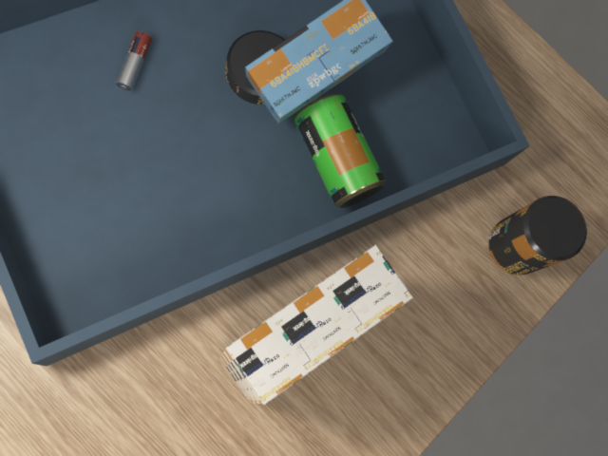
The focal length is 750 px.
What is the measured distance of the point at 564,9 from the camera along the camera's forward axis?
6.269ft

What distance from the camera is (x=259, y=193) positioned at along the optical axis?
2.927 feet

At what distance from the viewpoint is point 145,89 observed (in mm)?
900

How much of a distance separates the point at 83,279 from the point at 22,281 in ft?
0.211

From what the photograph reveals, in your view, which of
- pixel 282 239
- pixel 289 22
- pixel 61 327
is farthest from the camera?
pixel 289 22

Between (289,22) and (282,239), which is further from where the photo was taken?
(289,22)

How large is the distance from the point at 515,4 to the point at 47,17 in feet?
4.404

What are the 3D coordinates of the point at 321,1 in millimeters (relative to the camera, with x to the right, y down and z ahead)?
(23, -292, 959)

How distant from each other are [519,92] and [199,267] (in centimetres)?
47.3

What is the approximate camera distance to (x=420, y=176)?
925mm

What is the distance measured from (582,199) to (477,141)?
155 millimetres

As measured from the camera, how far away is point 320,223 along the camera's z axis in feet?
2.934

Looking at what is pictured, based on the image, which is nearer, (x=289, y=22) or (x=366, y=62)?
(x=366, y=62)

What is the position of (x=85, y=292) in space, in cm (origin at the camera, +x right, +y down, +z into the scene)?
(-24.6, 7.2, 83.9)

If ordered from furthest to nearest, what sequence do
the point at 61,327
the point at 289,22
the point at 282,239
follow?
1. the point at 289,22
2. the point at 282,239
3. the point at 61,327

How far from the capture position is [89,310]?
0.835 metres

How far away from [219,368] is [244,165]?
24.1 centimetres

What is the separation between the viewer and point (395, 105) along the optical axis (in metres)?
0.941

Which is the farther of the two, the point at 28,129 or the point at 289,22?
the point at 289,22

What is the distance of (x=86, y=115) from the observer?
0.883 metres

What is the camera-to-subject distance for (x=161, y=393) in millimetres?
829

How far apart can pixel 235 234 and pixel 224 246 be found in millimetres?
19

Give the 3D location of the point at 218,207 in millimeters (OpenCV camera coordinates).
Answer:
(-102, -24, 881)
